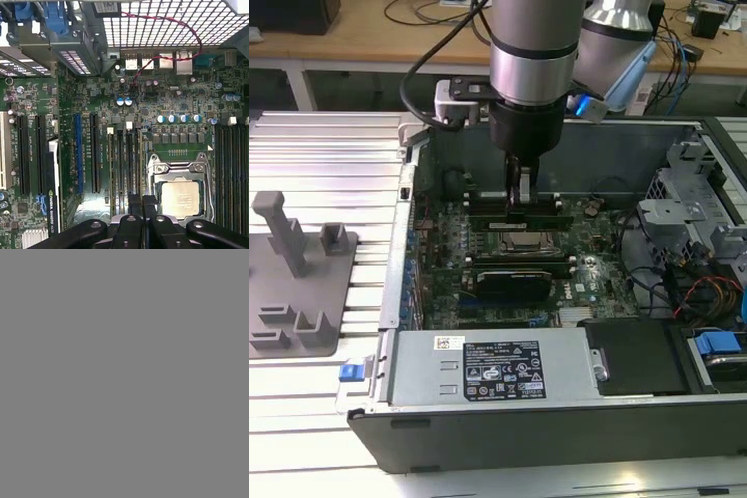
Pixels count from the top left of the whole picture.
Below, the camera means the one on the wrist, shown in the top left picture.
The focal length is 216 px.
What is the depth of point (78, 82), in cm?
24.7
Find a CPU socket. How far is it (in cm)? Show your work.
Location: (180, 197)
Opposite edges: (149, 191), (210, 186)
Size in pixels = sqrt((210 - 149)^2 + (191 - 186)^2) = 61 px
Physical size ≈ 7.1 cm
Distance from the camera = focal length * physical size / size in pixels = 216 * 7.1 / 61 = 25.1 cm
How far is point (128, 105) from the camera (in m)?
0.25
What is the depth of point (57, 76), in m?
0.17
